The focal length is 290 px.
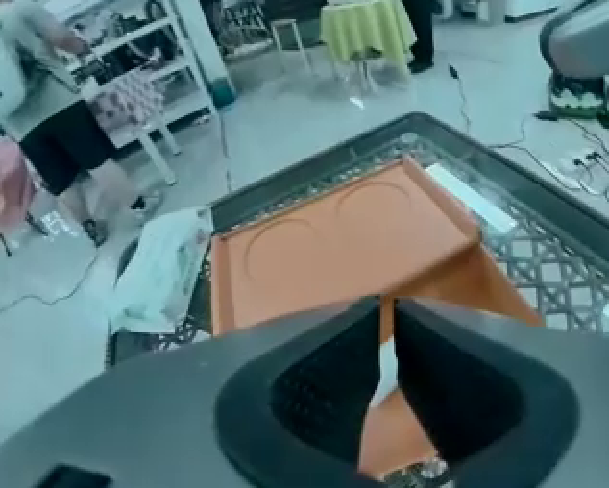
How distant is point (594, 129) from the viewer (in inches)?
39.02

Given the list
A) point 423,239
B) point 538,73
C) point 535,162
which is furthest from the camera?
point 538,73

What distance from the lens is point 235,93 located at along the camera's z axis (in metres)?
2.994

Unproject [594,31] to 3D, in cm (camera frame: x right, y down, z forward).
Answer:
(11.1, -7.7, 5.6)

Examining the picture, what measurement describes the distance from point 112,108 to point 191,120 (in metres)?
1.383

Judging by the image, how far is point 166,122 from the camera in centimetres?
267.1

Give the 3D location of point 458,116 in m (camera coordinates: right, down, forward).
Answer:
(0.968, -0.788, 1.541)

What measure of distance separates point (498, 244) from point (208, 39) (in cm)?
340.9

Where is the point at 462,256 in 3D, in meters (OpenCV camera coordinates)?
(0.136, 0.017, 0.237)

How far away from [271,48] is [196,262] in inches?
115.48

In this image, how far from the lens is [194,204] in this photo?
1.843 metres

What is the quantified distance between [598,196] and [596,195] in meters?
0.013

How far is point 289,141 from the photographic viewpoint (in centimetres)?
199.4

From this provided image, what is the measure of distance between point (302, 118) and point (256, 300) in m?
2.148

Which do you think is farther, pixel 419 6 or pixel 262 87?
pixel 262 87

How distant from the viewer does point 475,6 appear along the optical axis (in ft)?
8.137

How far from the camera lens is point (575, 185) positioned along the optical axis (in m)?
0.920

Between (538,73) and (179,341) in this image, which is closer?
(179,341)

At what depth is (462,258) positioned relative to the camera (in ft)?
0.782

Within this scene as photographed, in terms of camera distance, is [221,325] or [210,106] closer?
[221,325]

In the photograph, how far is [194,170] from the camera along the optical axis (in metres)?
2.135

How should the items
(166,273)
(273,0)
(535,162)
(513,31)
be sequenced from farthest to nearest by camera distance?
1. (273,0)
2. (513,31)
3. (535,162)
4. (166,273)

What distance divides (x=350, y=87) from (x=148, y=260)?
2425mm
